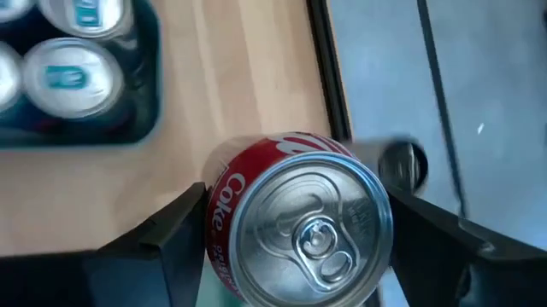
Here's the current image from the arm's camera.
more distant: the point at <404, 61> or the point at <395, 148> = the point at <404, 61>
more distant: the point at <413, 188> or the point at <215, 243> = the point at <413, 188>
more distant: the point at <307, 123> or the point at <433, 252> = the point at <307, 123>
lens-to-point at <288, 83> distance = 37 cm
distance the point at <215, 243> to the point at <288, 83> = 32 cm
